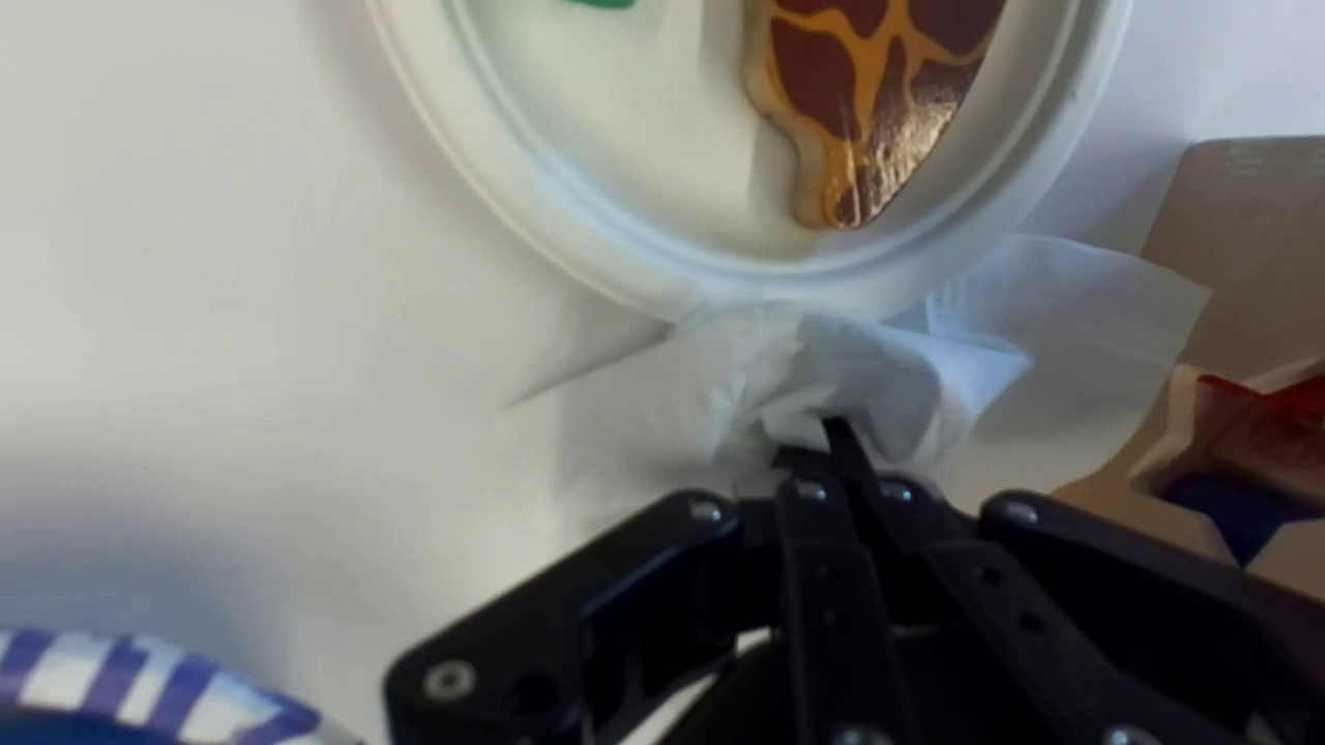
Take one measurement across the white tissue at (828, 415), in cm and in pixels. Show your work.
Physical size ≈ 15.5 cm
Edges: (512, 499), (1196, 319)
Size in pixels = √((1196 - 512)² + (499 - 319)²) = 707 px
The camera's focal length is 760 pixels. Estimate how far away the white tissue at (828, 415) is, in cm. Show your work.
Depth = focal length · physical size / size in pixels = 760 · 15.5 / 707 = 16.7 cm
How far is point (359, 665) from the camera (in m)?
0.156
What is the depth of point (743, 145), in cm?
15.3
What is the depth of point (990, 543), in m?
0.106
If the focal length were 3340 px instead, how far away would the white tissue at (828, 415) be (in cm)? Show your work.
Depth = focal length · physical size / size in pixels = 3340 · 15.5 / 707 = 73.2 cm
